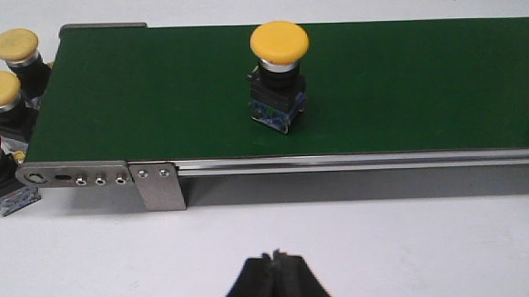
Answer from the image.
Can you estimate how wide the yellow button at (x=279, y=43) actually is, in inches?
1.5 in, roughly.

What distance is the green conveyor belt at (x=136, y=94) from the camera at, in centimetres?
About 36.4 cm from the camera.

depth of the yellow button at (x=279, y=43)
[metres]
Close to 0.290 m.

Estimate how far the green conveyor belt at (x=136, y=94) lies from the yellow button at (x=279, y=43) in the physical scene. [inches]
Around 5.4 in, point to point.

